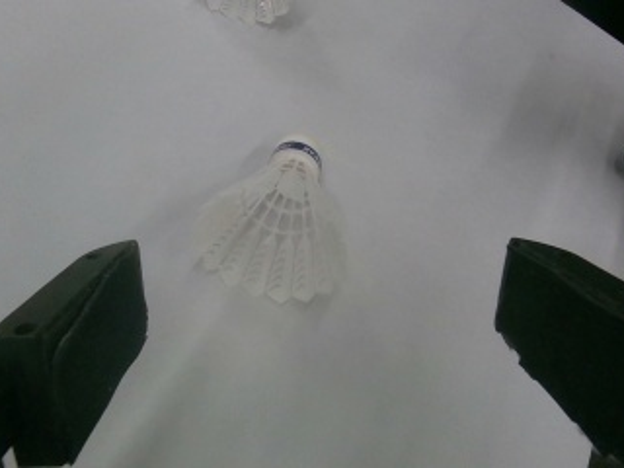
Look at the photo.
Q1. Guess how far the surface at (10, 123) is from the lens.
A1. 18.5 cm

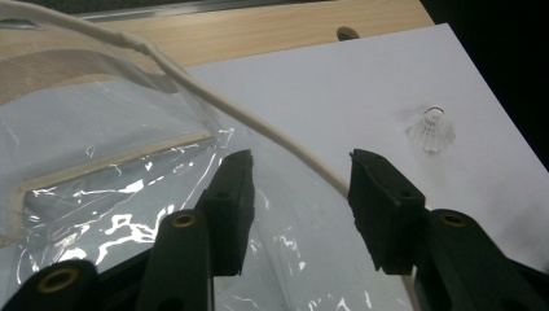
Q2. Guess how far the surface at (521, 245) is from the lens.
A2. 44.1 cm

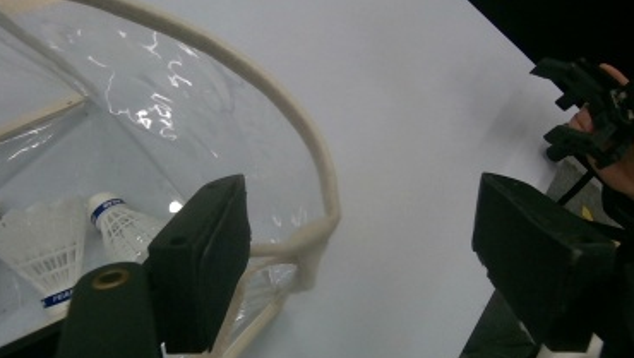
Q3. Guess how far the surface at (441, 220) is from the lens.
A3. 40.5 cm

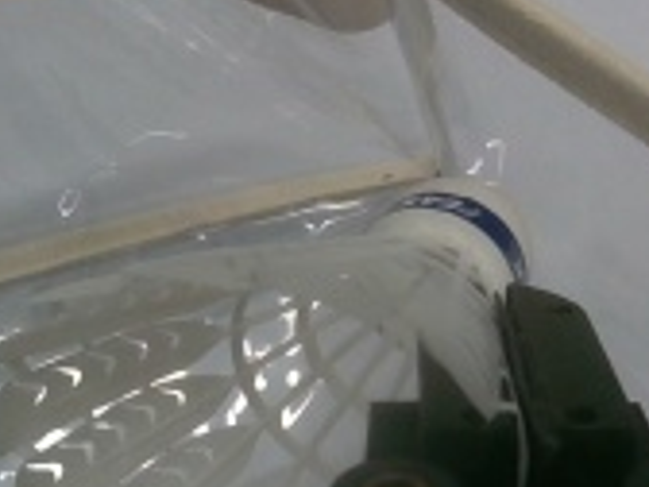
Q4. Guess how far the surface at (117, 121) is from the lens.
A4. 30.9 cm

